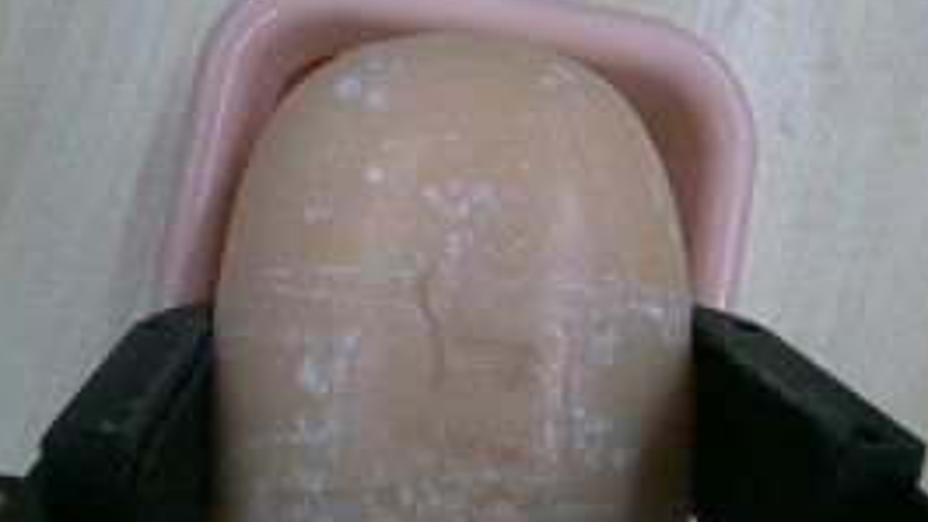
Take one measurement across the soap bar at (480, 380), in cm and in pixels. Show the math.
Real size: about 5.2 cm
Opposite edges: (215, 380), (691, 380)
Size in the image = 691 - 215 = 476 px
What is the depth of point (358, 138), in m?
0.08
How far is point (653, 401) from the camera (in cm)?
8.0
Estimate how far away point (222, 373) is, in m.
0.08
